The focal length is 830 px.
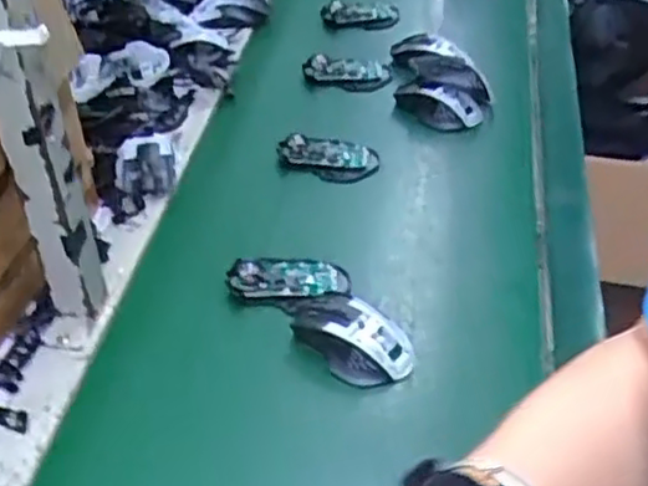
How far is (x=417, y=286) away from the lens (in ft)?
2.624

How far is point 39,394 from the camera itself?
70.5 cm

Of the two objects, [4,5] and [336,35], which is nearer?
[4,5]

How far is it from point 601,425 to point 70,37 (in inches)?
23.43

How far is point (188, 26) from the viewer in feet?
3.770

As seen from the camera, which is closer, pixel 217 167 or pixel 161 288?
pixel 161 288

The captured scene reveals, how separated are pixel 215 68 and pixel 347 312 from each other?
0.490 meters

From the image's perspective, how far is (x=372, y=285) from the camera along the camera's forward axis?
79.1 cm

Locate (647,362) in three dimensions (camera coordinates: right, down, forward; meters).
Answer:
(0.153, 0.057, 0.387)

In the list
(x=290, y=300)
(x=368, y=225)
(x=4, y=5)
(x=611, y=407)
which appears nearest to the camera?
(x=611, y=407)

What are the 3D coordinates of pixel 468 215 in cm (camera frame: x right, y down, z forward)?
(15.7, -3.0, 89.8)

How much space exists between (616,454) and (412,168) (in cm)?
61.7

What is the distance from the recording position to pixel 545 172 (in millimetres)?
931

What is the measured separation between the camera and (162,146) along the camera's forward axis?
0.937 m

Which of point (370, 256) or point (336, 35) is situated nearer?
point (370, 256)

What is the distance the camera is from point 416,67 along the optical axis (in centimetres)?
103.2

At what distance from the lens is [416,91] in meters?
1.027

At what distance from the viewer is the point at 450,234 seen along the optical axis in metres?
0.869

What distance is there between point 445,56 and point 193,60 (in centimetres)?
32.5

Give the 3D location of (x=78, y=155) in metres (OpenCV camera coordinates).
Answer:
(-0.247, -0.088, 0.846)

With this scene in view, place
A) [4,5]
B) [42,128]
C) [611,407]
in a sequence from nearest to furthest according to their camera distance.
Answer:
[611,407], [4,5], [42,128]

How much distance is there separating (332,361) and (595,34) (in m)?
0.774

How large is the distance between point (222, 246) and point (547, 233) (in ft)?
1.106
